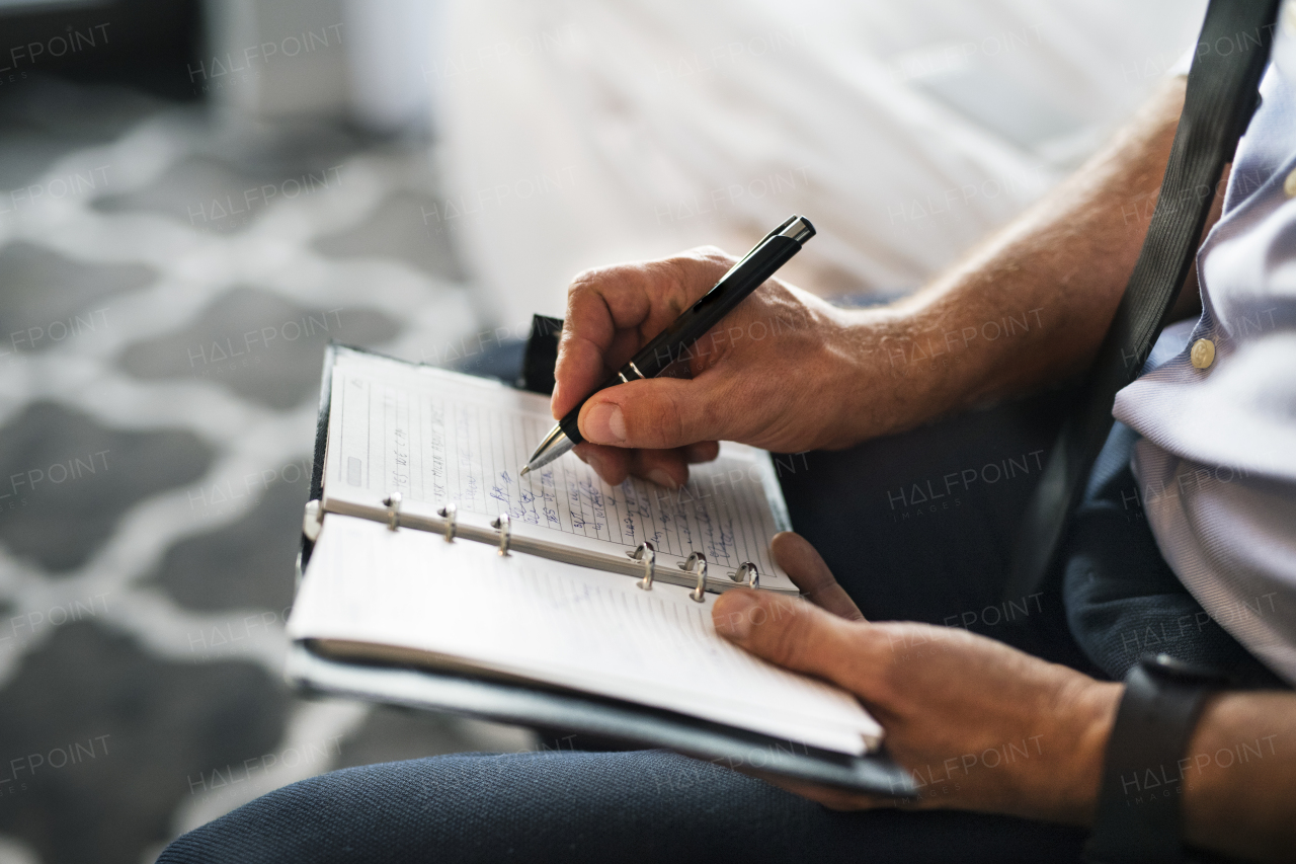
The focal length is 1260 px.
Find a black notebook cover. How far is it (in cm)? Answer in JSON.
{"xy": [570, 702], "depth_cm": 34.5}
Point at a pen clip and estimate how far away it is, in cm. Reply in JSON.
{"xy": [754, 250], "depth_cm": 43.4}
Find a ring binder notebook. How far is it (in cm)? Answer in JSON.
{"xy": [546, 583], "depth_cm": 39.1}
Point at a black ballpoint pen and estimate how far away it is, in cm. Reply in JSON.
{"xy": [685, 327], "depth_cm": 43.6}
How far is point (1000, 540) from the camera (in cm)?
47.7
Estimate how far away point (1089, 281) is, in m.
0.504
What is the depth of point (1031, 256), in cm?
51.5
